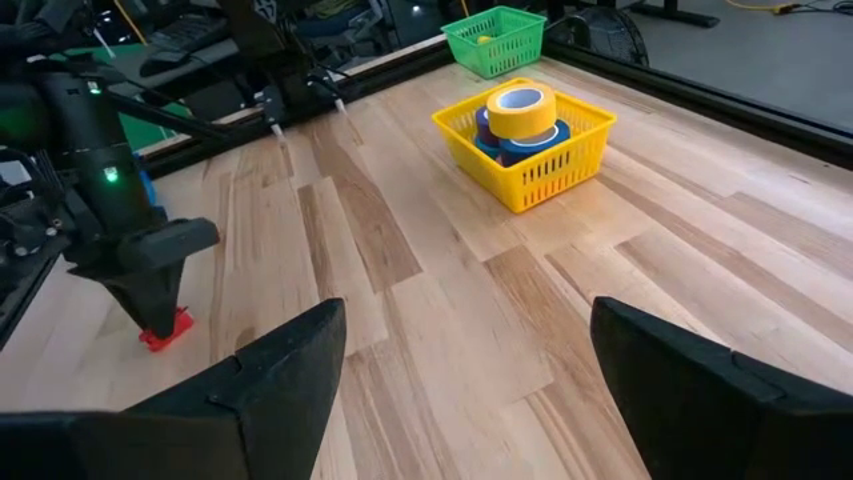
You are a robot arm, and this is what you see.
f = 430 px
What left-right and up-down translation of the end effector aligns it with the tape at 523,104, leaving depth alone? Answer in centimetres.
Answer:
Right: 7.0 centimetres and up: 3.4 centimetres
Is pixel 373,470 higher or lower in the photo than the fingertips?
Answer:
Lower
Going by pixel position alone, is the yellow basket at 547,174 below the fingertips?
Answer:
No
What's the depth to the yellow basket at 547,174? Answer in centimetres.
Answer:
35.9 centimetres
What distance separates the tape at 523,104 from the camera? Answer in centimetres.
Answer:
38.9 centimetres
